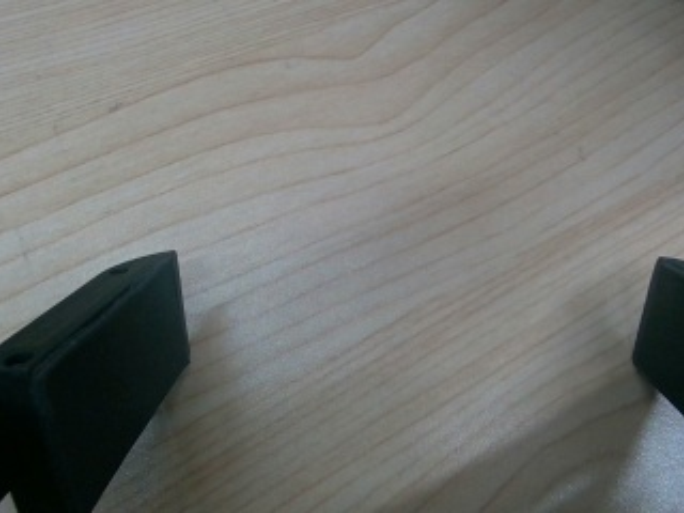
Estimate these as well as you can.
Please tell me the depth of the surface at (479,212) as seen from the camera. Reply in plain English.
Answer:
From where the picture was taken, the surface at (479,212) is about 10.8 cm away.
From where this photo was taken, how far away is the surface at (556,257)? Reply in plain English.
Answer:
The distance between the camera and the surface at (556,257) comes out to 10.2 cm.
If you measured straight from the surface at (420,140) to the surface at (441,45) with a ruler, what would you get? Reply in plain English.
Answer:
Taking depth into account, the surface at (420,140) and the surface at (441,45) are 3.5 cm apart.
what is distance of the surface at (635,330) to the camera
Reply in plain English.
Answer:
The distance from the camera to the surface at (635,330) is 9.5 cm.
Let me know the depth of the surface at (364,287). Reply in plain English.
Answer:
The surface at (364,287) sits 10.2 cm from the camera.
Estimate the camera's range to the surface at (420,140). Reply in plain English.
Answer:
Measured from the camera, the surface at (420,140) is 11.8 cm away.
